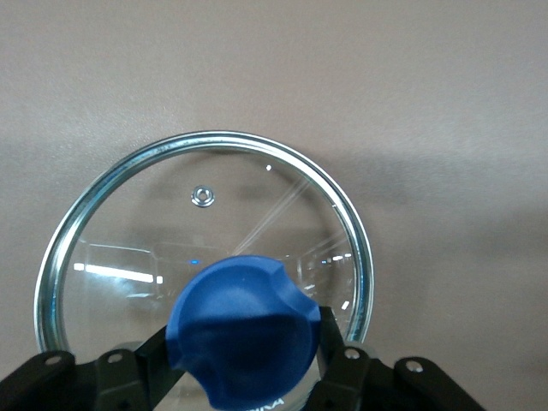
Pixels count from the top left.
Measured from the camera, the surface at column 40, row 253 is 0.204 m away.
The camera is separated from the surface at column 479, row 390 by 0.247 m.
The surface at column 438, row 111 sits 0.214 m from the camera.
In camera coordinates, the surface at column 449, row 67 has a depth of 0.210 m.
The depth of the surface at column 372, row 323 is 0.231 m.
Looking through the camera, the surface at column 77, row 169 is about 0.199 m away.
